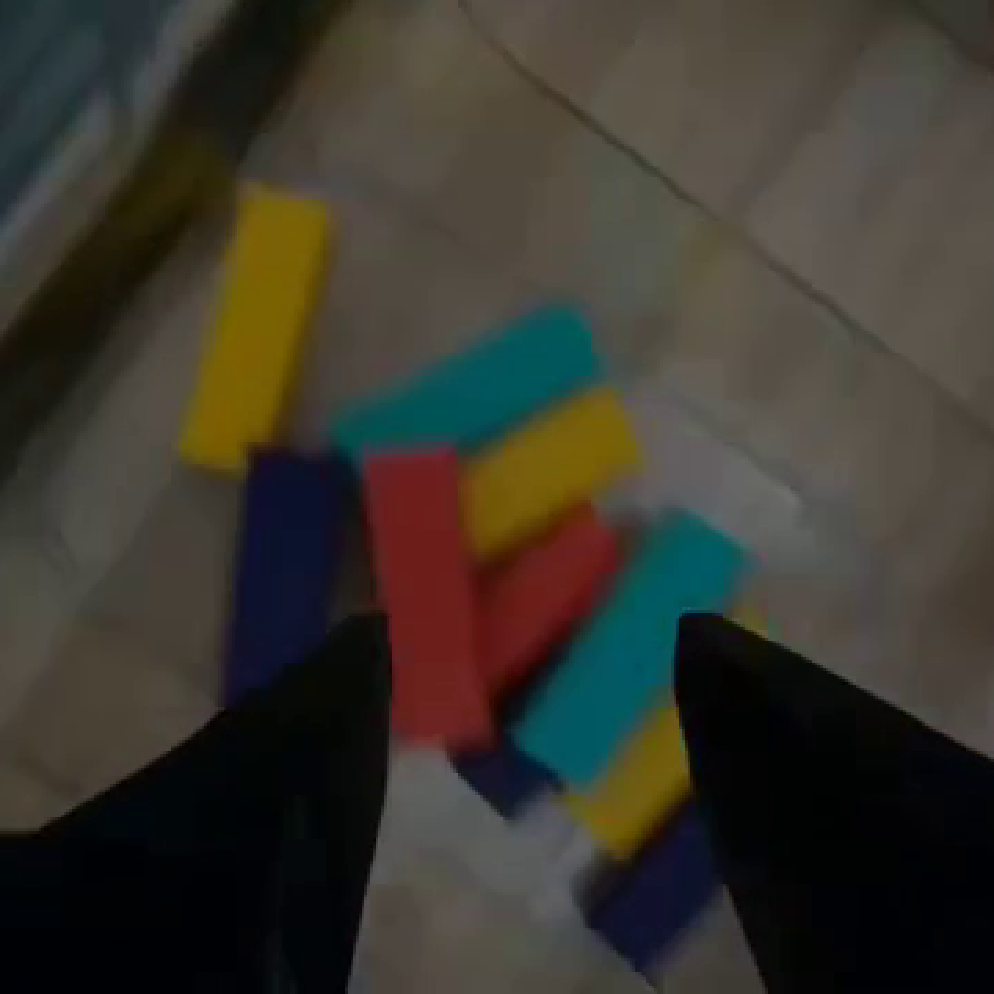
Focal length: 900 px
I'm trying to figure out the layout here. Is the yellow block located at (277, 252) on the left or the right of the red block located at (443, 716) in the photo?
left
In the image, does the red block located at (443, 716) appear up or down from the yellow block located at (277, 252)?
down
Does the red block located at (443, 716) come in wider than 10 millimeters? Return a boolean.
true
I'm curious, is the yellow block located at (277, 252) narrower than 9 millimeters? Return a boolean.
false
